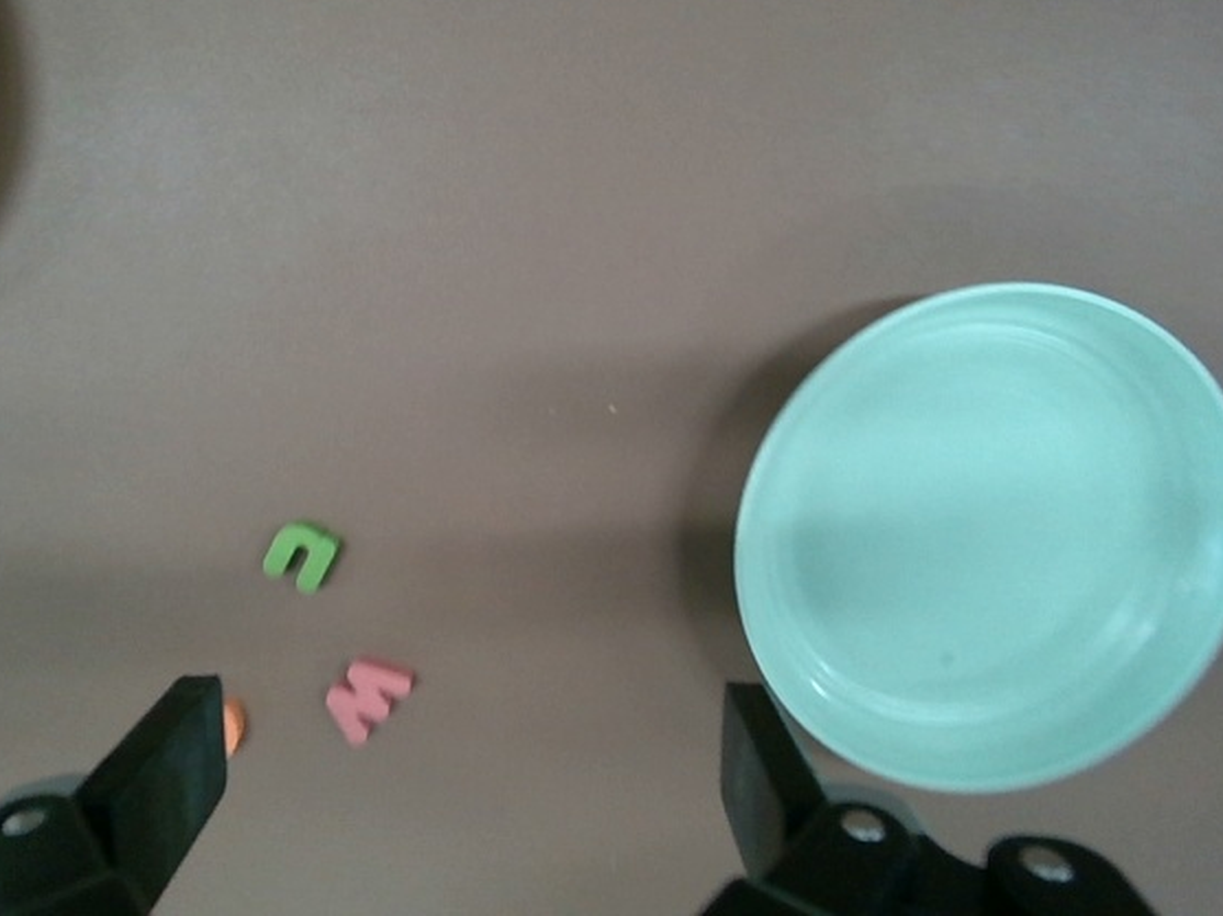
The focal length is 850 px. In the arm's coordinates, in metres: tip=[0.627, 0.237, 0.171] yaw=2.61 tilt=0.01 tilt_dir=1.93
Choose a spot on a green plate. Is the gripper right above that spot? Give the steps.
Green plate: at (986, 532)
Where the gripper would land: (502, 490)
Error right in the image ≈ 0.193 m
Error up in the image ≈ -0.021 m
Image right, in the arm's axes = (cos(yaw), sin(yaw)) = (cos(2.61), sin(2.61)) = (-0.862, 0.507)
Image up, in the arm's axes = (-sin(yaw), cos(yaw)) = (-0.507, -0.862)
Move = error right · image right + error up · image up = 0.193 · (-0.862, 0.507) + (-0.021) · (-0.507, -0.862) = (-0.156, 0.116) m
New position = tip + move = (0.627, 0.237) + (-0.156, 0.116) = (0.471, 0.353) m
Length of the move = √((-0.156)² + 0.116²) = 0.194 m
Lined up (within 0.02 m)? 0.194 ≥ 0.02, so no
